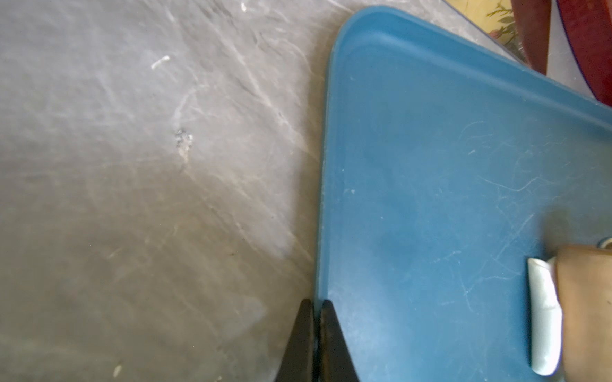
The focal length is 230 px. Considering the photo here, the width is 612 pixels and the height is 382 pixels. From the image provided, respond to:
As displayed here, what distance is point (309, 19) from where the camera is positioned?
0.104 meters

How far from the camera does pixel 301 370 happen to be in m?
0.064

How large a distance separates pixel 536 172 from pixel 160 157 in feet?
0.718

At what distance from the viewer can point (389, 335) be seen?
0.359 ft

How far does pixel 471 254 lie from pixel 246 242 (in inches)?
4.82

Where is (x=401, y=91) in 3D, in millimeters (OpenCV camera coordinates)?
(50, -49, 118)

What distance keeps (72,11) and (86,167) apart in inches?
1.87

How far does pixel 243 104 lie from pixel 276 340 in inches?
3.57

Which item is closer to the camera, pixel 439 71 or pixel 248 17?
pixel 248 17

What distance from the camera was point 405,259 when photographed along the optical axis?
11.4cm

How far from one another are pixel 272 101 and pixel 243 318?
8.2 cm

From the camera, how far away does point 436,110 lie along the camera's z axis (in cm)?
12.5

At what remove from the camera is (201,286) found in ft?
0.286

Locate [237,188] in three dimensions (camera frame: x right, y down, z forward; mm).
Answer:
(-27, -1, 92)

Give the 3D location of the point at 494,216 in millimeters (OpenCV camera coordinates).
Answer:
(114, 14, 137)

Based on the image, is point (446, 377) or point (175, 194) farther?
point (446, 377)

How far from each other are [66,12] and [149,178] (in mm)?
55

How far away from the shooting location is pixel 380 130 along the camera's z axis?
4.44 inches

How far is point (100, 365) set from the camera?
0.254 feet

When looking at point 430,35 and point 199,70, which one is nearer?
point 199,70

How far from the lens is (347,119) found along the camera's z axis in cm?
10.7
